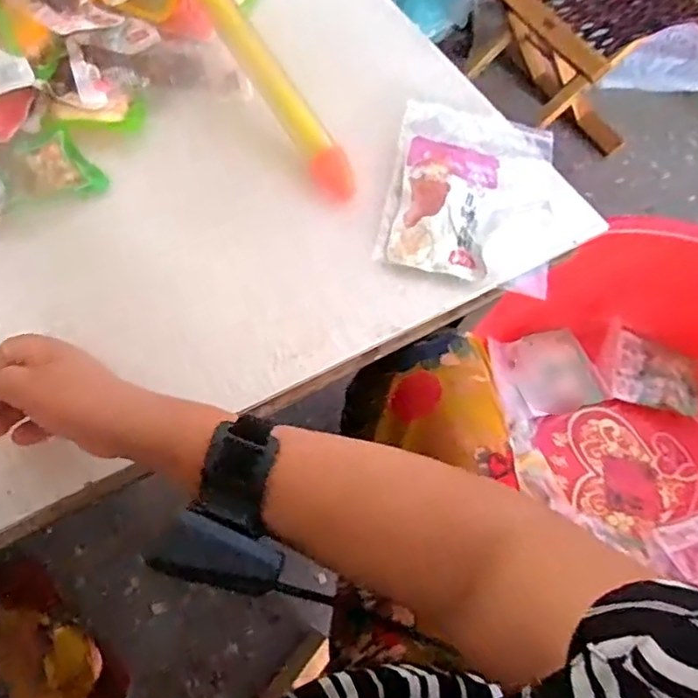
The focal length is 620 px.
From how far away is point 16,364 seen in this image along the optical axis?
0.334 metres

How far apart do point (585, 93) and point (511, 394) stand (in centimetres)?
63.8

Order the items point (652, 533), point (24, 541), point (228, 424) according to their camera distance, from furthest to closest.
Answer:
point (652, 533), point (24, 541), point (228, 424)

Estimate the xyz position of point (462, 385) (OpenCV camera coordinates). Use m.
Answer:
(0.084, 0.027, 0.518)

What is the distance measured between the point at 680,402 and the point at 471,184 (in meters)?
0.659

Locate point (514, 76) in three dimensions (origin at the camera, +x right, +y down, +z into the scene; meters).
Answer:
(0.312, -0.544, 1.281)

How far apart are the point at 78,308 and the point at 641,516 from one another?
0.853 m

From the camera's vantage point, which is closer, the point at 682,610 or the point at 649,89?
the point at 682,610

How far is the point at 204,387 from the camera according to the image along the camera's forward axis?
44.5cm

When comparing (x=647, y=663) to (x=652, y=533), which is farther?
(x=652, y=533)

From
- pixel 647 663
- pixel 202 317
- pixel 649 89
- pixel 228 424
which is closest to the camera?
pixel 647 663

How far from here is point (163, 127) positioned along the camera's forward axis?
544mm

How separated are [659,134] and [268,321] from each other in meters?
1.128

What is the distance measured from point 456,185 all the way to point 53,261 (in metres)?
0.345

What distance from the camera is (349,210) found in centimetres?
53.0

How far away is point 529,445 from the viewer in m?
0.971

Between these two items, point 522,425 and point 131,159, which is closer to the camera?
point 131,159

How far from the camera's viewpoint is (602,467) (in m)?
0.999

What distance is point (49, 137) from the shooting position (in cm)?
49.3

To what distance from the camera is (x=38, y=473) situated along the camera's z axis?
0.393 metres

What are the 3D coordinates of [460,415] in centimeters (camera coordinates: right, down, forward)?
(8.1, 5.0, 50.6)

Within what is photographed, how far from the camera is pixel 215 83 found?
0.562 meters

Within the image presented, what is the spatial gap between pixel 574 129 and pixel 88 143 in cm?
102.1
